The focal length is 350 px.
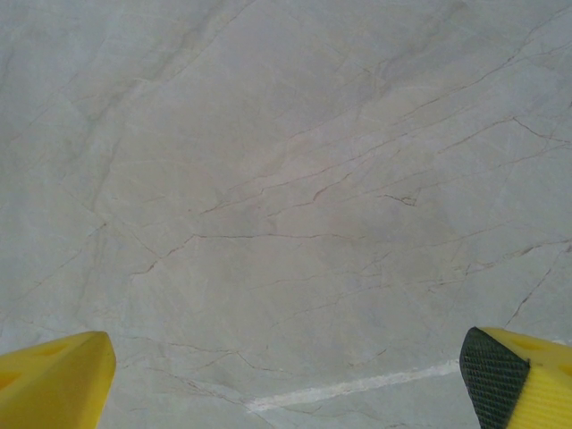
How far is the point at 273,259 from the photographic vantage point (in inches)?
8.96

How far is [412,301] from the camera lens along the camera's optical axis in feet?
0.655

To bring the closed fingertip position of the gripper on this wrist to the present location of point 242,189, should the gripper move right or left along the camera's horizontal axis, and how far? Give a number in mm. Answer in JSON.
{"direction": "left", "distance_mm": 27}

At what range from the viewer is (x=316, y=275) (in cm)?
21.8

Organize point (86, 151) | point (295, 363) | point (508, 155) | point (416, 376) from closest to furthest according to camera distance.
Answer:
point (508, 155)
point (416, 376)
point (295, 363)
point (86, 151)

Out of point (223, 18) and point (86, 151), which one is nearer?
point (223, 18)

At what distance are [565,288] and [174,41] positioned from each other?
276 mm

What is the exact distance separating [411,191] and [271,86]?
10.7 cm

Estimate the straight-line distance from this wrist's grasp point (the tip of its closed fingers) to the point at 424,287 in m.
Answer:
0.131

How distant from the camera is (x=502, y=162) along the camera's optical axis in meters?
0.179

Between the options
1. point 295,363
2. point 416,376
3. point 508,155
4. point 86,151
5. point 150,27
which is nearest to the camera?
point 508,155

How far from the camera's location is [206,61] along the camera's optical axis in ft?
0.770

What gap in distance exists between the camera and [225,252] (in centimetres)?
23.9

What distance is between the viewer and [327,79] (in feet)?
0.681

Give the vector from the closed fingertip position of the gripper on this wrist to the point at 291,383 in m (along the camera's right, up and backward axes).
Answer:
(0.005, -0.075, -0.136)

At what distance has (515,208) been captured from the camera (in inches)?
7.04

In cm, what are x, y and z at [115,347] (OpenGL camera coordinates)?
(-13.4, -10.6, -28.1)

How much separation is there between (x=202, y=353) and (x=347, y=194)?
0.154 m

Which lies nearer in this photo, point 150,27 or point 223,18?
point 223,18

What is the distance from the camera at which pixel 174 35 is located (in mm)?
242

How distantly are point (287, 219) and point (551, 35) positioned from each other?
165mm

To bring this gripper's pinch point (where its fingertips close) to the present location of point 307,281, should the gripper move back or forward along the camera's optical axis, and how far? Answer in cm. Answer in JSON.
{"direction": "forward", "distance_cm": 12.8}

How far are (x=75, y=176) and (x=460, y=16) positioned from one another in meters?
0.289

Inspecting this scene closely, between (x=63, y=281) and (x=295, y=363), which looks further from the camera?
(x=63, y=281)

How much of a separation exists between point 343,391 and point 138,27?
286 millimetres

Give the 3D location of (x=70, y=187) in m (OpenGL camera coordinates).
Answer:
(-0.174, 0.023, -0.286)

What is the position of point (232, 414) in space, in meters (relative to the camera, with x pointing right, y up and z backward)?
(-0.035, -0.140, -0.247)
